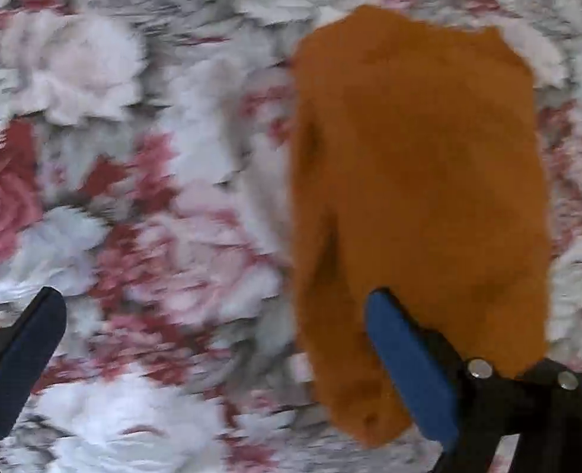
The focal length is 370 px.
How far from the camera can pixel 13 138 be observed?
0.491ft

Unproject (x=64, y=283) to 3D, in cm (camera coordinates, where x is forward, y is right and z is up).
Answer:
(15.8, -11.1, -2.7)

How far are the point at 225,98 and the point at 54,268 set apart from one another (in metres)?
0.129

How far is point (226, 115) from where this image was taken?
7.44 inches

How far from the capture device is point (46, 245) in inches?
6.17

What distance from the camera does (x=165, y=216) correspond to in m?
0.176

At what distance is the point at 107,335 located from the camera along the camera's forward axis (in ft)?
0.534

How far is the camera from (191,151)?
0.601 feet

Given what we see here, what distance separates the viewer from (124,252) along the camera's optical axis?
168 mm

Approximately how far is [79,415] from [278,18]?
252 mm

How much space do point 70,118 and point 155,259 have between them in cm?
8.9

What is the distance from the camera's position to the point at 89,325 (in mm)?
160

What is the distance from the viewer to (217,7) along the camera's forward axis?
0.183 m

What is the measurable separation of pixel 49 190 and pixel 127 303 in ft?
0.232

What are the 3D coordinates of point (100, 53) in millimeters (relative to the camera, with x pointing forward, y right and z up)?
(165, -102, 100)

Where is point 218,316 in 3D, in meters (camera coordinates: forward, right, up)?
(0.179, -0.035, -0.040)

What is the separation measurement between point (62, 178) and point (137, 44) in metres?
0.086

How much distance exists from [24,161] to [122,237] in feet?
0.226
